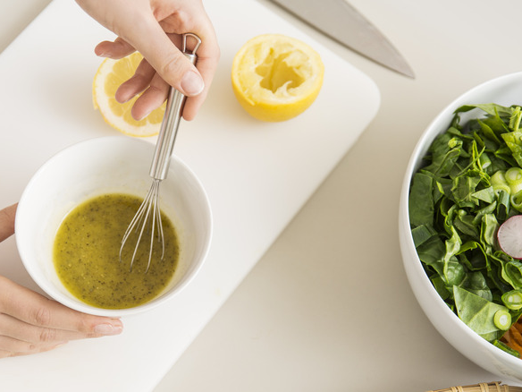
1. If you stretched a string from the bowl rim at <161, 296> straight to the whisk wire at <161, 166>, how long would it be?
about 8.6 centimetres
2. Seen from the camera, which is farther off, the squeezed lemon half at <276, 77> or the bowl rim at <161, 296>?
the squeezed lemon half
3. How much more distant than the whisk wire at <161, 166> is the point at <405, 55>?
about 16.3 centimetres
4. What is the distance between the white ceramic bowl at <101, 179> and the squeezed lemon half at <276, 77>, measured point to point?
about 16.3 centimetres
5. Guess how far the white ceramic bowl at <101, 179> is from the lens.
about 65.4 centimetres
6. i need the depth for the point at <133, 285>
about 63.1 centimetres
